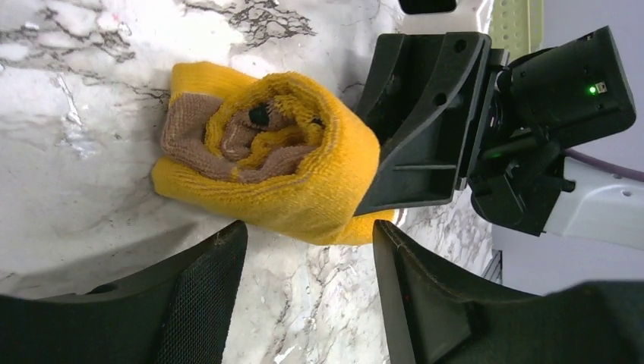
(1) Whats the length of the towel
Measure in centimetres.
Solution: 8cm.
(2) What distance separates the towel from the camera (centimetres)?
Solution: About 12cm.
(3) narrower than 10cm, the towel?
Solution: Yes.
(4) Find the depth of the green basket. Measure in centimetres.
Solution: Maybe 46cm.
